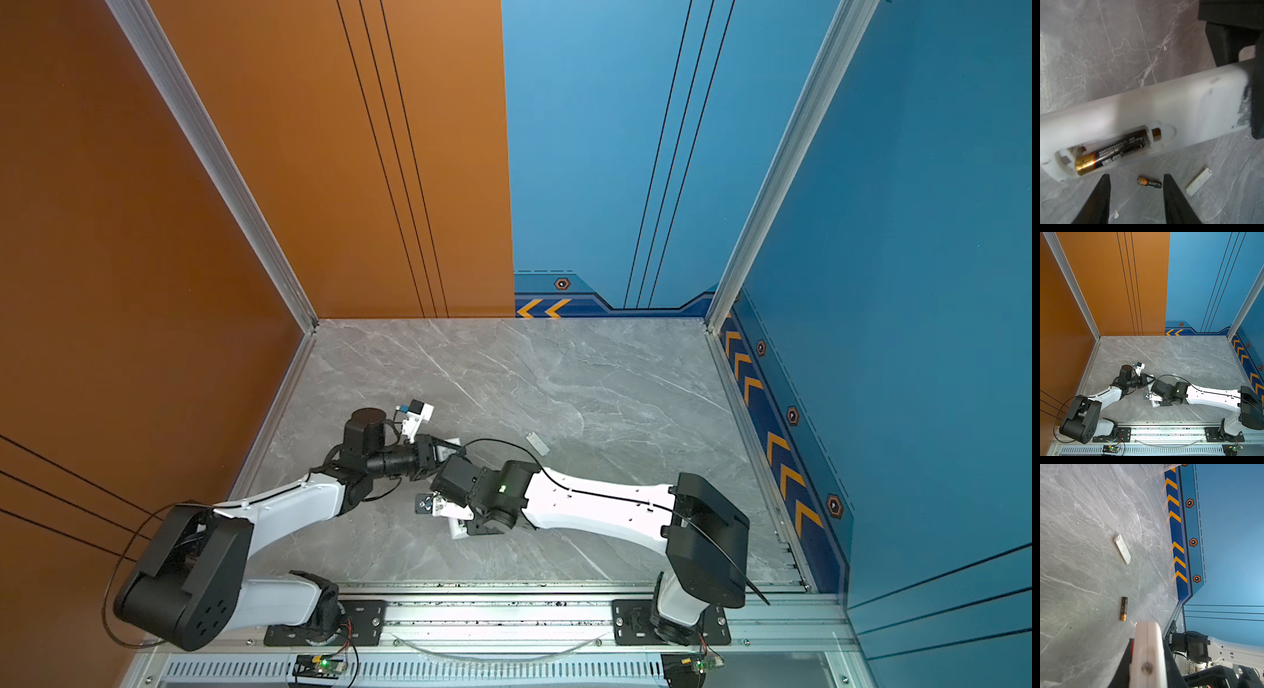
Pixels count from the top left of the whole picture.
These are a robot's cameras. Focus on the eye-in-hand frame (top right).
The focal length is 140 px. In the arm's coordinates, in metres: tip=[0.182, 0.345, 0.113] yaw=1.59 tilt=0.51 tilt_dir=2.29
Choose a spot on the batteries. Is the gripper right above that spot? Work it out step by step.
Batteries: at (1113, 152)
Where the gripper would land: (1108, 133)
Gap right in the image ≈ -0.016 m (measured in the arm's xy plane; from this camera angle, the point appears right of the landing spot)
Gap up in the image ≈ 0.023 m (measured in the arm's xy plane; from this camera angle, the point appears below the landing spot)
Image right, in the arm's axes = (cos(yaw), sin(yaw)) = (cos(1.59), sin(1.59)) = (-0.019, 1.000)
Image up, in the arm's axes = (-sin(yaw), cos(yaw)) = (-1.000, -0.019)
Move = gap right × image right + gap up × image up = -0.016 × (-0.019, 1.000) + 0.023 × (-1.000, -0.019) = (-0.023, -0.016) m
New position = tip + move = (0.182, 0.345) + (-0.023, -0.016) = (0.159, 0.329) m
Length of the move = √((-0.023)² + (-0.016)²) = 0.028 m
Lined up (within 0.02 m)? 0.028 ≥ 0.02, so no
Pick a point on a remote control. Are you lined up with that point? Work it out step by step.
Remote control: at (1138, 110)
Where the gripper would land: (1108, 133)
Gap right in the image ≈ -0.005 m (measured in the arm's xy plane; from this camera angle, the point appears right of the landing spot)
Gap up in the image ≈ 0.050 m
Image right, in the arm's axes = (cos(yaw), sin(yaw)) = (cos(1.59), sin(1.59)) = (-0.019, 1.000)
Image up, in the arm's axes = (-sin(yaw), cos(yaw)) = (-1.000, -0.019)
Move = gap right × image right + gap up × image up = -0.005 × (-0.019, 1.000) + 0.050 × (-1.000, -0.019) = (-0.050, -0.006) m
New position = tip + move = (0.182, 0.345) + (-0.050, -0.006) = (0.132, 0.339) m
Length of the move = √((-0.050)² + (-0.006)²) = 0.050 m
Lined up (within 0.02 m)? 0.050 ≥ 0.02, so no
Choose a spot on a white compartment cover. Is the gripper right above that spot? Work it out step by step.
White compartment cover: at (1198, 181)
Where the gripper would land: (1108, 133)
Gap right in the image ≈ 0.168 m
Gap up in the image ≈ -0.114 m
Image right, in the arm's axes = (cos(yaw), sin(yaw)) = (cos(1.59), sin(1.59)) = (-0.019, 1.000)
Image up, in the arm's axes = (-sin(yaw), cos(yaw)) = (-1.000, -0.019)
Move = gap right × image right + gap up × image up = 0.168 × (-0.019, 1.000) + (-0.114) × (-1.000, -0.019) = (0.111, 0.170) m
New position = tip + move = (0.182, 0.345) + (0.111, 0.170) = (0.293, 0.515) m
Length of the move = √(0.111² + 0.170²) = 0.203 m
Lined up (within 0.02 m)? 0.203 ≥ 0.02, so no
